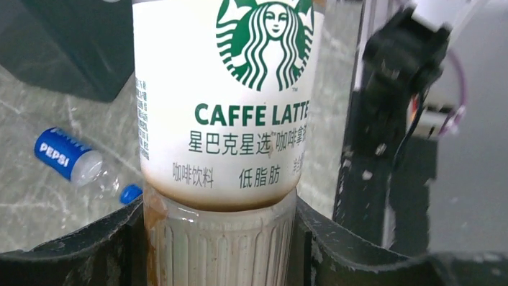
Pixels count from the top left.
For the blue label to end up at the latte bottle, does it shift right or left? Right
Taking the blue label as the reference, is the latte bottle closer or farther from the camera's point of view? Closer
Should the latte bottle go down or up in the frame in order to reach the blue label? Down
